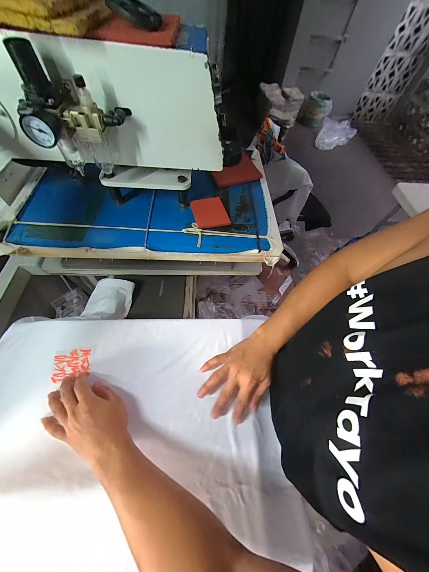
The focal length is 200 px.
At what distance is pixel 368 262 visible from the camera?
305 millimetres

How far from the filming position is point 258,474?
0.35 m

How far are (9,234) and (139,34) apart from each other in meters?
0.42

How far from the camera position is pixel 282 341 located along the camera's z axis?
0.38 meters

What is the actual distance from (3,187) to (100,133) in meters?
0.33

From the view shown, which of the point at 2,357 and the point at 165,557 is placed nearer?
the point at 165,557

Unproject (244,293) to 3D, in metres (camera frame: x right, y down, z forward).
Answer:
(0.224, 0.058, 1.505)

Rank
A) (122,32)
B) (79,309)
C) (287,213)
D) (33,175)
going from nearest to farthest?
(122,32) → (33,175) → (79,309) → (287,213)

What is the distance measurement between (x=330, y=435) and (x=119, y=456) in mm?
284

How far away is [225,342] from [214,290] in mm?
958

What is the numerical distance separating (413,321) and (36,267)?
89.8cm

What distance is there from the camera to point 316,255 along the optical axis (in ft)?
5.78

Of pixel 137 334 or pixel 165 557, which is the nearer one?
pixel 165 557

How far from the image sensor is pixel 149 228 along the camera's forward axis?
0.44 meters

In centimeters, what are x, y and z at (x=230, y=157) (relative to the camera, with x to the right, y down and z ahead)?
(3.3, -25.6, 40.1)

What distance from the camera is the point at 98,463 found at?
0.29 meters

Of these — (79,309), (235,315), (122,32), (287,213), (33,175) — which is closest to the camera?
(122,32)

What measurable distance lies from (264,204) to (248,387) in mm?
426

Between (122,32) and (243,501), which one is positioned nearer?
(122,32)

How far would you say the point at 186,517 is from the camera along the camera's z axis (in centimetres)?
23.4

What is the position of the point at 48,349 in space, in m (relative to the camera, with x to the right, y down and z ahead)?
(-0.345, 0.133, 0.420)

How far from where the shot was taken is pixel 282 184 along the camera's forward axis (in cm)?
99.4

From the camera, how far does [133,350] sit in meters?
0.43
